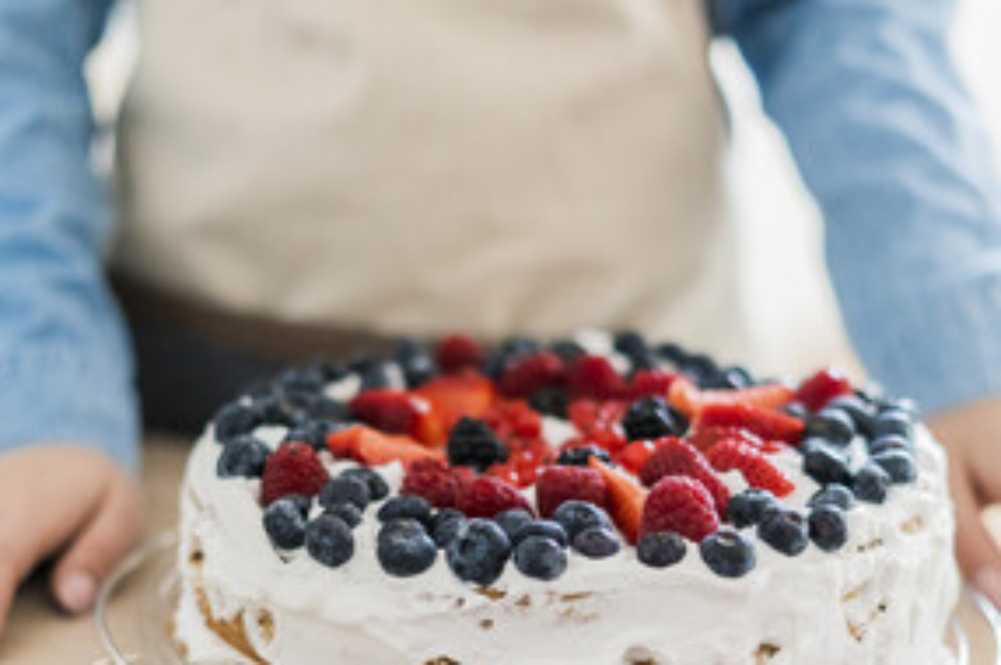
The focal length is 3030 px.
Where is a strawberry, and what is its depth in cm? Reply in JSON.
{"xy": [376, 446], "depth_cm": 108.4}
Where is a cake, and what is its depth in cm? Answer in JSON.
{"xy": [568, 544], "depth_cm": 101.3}
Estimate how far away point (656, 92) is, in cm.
139.0
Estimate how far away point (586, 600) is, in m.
1.01
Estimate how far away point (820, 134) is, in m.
1.34
